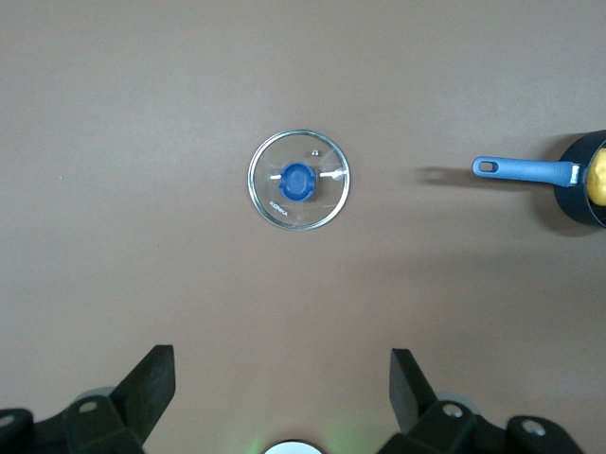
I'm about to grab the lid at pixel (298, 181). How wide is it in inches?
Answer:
6.8 inches
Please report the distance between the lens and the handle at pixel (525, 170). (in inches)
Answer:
20.7 inches
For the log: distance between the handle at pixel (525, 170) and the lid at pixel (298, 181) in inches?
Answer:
13.1 inches
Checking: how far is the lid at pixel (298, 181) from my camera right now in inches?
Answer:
22.7 inches
